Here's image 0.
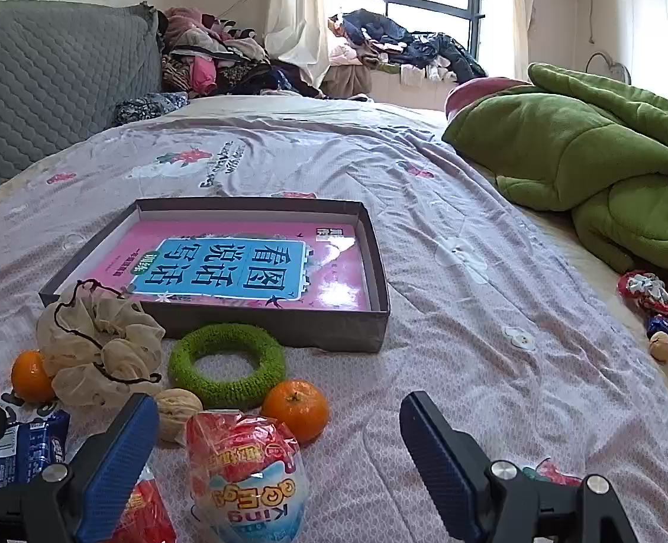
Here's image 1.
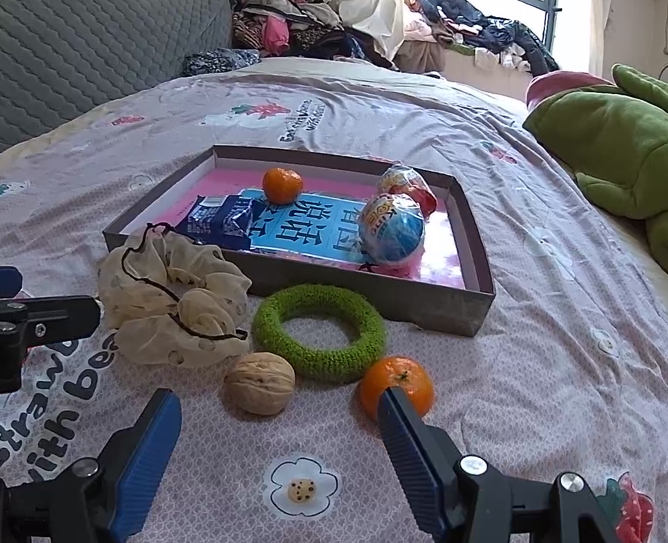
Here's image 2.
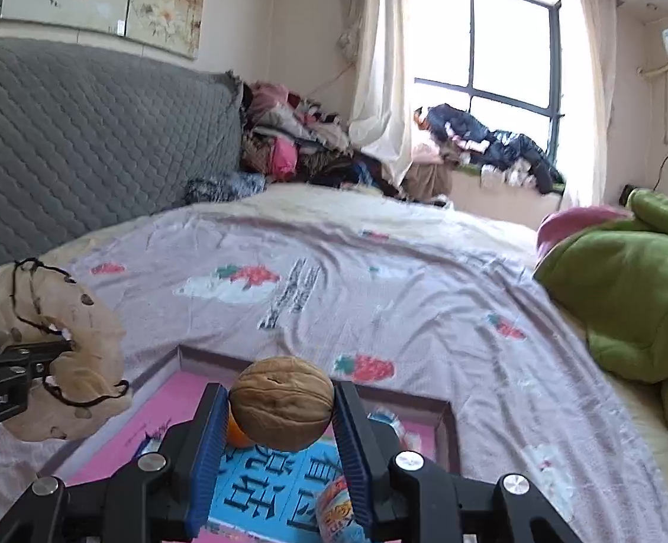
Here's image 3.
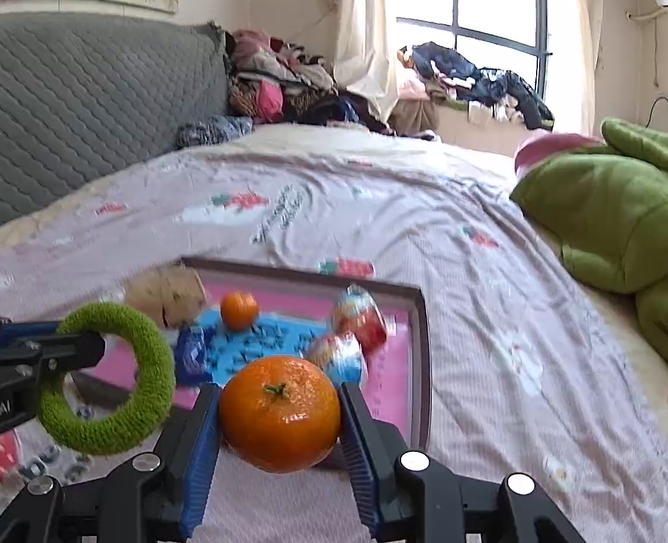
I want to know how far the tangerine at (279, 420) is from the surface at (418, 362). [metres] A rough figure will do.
0.25 metres

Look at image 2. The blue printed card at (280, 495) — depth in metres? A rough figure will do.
0.24 metres

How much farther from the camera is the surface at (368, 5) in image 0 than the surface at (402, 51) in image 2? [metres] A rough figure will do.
0.51 metres

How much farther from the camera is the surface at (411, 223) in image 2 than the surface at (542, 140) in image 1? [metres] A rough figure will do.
0.55 metres

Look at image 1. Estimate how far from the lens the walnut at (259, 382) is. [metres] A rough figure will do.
0.16 metres

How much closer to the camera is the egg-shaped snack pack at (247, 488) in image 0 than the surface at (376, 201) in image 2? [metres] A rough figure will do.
1.44 metres

